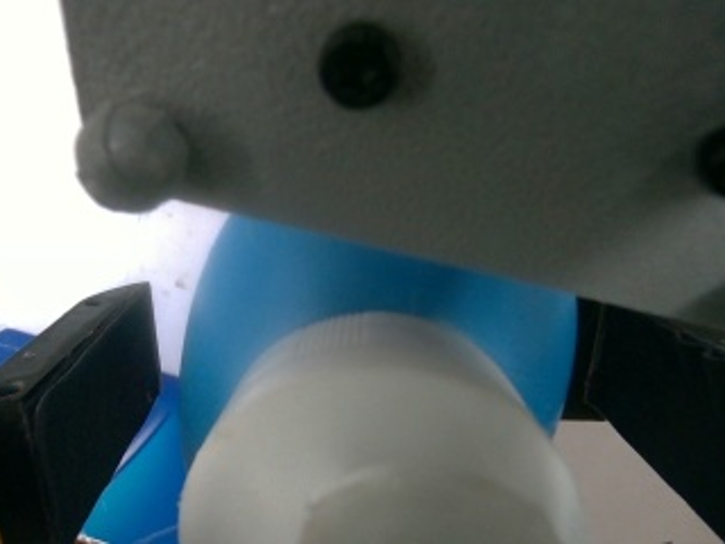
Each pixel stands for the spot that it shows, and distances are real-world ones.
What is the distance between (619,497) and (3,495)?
50.2cm

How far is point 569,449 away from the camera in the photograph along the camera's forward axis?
0.437 metres

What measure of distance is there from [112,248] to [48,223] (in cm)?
5.1

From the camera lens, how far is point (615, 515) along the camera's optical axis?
1.490 ft

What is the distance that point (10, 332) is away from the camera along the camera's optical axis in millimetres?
363

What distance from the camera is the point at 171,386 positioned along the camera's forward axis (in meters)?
0.365

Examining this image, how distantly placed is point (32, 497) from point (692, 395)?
94 mm

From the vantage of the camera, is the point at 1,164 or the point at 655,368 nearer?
the point at 655,368

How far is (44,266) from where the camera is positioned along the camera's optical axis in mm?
356

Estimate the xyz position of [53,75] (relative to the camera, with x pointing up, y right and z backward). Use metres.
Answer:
(0.135, -0.213, -0.320)

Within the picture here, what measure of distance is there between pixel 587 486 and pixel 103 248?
45.2cm

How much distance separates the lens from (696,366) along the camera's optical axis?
7.5cm

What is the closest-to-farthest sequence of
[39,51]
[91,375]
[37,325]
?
[91,375], [39,51], [37,325]

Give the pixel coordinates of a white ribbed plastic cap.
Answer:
(374, 443)

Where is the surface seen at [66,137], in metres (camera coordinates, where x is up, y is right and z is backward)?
(0.096, -0.210, -0.331)

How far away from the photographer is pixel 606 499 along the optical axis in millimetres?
449

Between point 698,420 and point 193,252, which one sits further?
point 193,252

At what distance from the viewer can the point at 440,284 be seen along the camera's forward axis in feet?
0.238
